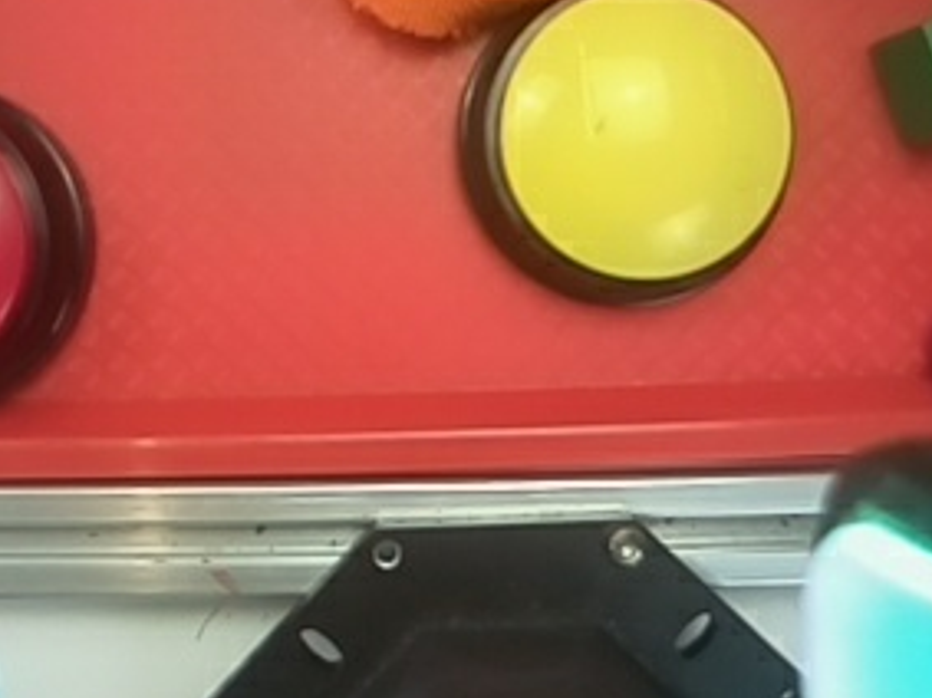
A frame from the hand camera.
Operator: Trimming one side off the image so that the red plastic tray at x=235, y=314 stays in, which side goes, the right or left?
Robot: Right.
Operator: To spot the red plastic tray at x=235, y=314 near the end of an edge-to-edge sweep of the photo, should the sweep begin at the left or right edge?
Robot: Right.
